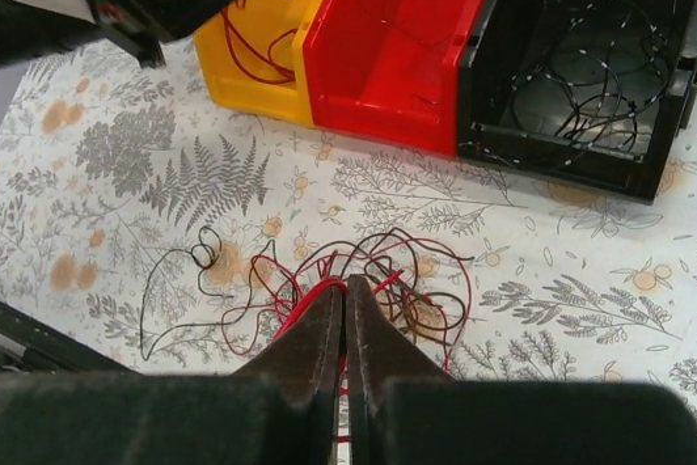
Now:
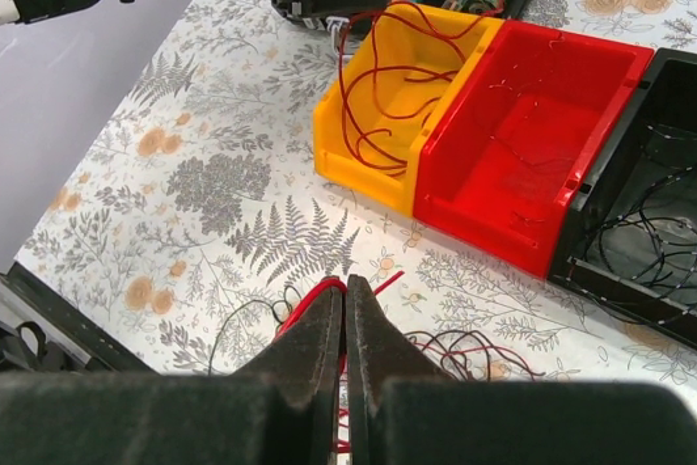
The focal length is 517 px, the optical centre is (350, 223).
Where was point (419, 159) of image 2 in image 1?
[303, 55]
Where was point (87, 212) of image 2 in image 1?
[1, 203]
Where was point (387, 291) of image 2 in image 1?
[305, 211]
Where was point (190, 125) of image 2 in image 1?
[90, 89]
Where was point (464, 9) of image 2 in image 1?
out of view
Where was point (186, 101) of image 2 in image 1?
[83, 66]
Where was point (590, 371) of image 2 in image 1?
[518, 244]
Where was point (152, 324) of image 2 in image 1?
[80, 300]
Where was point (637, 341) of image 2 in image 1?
[563, 202]
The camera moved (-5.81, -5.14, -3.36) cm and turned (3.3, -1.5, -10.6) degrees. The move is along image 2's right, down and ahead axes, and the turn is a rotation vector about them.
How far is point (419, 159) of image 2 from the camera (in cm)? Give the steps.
Match in image 1: (303, 55)
Lens distortion: small
Corrected for the turn = (303, 55) rotated by (-3.3, 1.5, 10.6) degrees = (346, 83)
Disparity in y = 83 − 159 = -76 px
Pixels from centre = 83 − 223 = -140 px
Depth = (focal length × move down − pixels from centre × move ahead) / disparity = (517 × (-5.14) − (-140) × (-3.36)) / (-76) = (-2657.38 − 470.4) / (-76) = -3127.78 / (-76) = 41.2 cm
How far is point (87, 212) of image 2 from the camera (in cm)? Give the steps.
Match in image 1: (1, 203)
Lens distortion: small
Corrected for the turn = (1, 203) rotated by (-3.3, 1.5, 10.6) degrees = (28, 171)
Disparity in x = 28 − 87 = -59 px
Pixels from centre = 28 − 350 = -322 px
Depth = (focal length × move right − pixels from centre × move ahead) / disparity = (517 × (-5.81) − (-322) × (-3.36)) / (-59) = (-3003.77 − 1081.92) / (-59) = -4085.69 / (-59) = 69.2 cm
